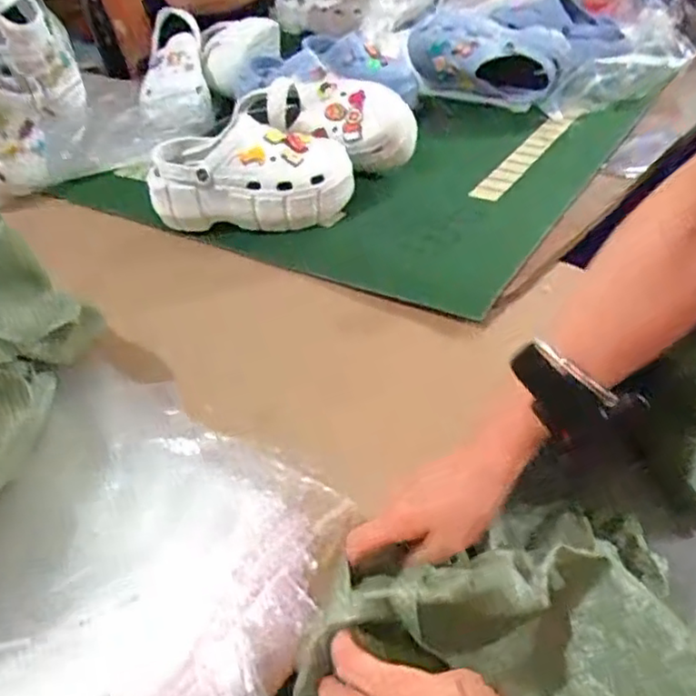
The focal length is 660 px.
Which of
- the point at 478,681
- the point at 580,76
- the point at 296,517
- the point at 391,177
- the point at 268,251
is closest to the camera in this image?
the point at 478,681

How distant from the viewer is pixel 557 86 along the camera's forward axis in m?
1.056

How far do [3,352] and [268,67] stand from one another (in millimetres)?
850

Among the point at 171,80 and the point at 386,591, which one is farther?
the point at 171,80

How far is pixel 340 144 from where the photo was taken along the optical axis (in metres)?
0.874

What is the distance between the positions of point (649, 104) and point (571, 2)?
0.316 m

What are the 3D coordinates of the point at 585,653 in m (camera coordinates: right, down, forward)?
(0.184, 0.237, 0.508)

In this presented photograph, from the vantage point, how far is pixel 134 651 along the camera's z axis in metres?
0.397

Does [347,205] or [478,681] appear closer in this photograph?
[478,681]

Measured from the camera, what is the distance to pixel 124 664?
0.391m

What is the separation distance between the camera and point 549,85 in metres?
1.063

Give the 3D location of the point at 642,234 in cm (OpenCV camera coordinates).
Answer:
(16.2, -6.2, 36.1)

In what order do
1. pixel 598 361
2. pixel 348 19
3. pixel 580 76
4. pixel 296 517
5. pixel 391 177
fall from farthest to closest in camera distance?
pixel 348 19 > pixel 580 76 > pixel 391 177 > pixel 296 517 > pixel 598 361

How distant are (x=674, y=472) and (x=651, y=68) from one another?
2.408 feet

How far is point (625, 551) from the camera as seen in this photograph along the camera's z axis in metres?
1.148

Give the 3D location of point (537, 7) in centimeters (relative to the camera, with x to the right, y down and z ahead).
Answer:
(36.0, -64.6, 124.3)

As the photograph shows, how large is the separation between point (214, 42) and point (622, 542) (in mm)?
1190

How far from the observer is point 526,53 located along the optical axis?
1.112 meters

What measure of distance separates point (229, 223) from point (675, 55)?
80.3cm

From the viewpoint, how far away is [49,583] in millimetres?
439

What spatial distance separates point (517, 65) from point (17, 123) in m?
0.790

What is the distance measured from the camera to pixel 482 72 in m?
1.100

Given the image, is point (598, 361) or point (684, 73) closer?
point (598, 361)
